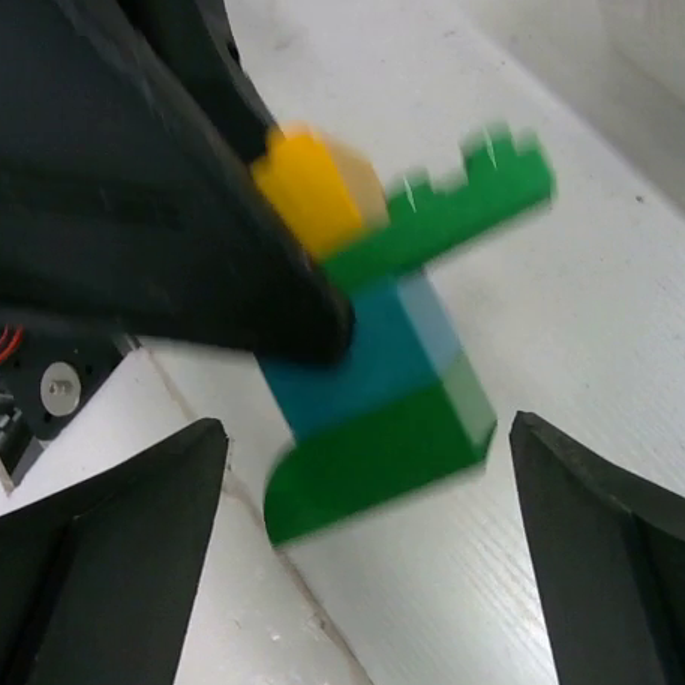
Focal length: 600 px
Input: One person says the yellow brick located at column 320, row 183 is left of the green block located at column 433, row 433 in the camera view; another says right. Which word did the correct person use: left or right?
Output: left
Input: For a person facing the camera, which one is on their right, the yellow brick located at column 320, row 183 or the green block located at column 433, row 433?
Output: the yellow brick
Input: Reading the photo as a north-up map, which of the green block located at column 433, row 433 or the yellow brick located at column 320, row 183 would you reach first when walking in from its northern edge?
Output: the yellow brick
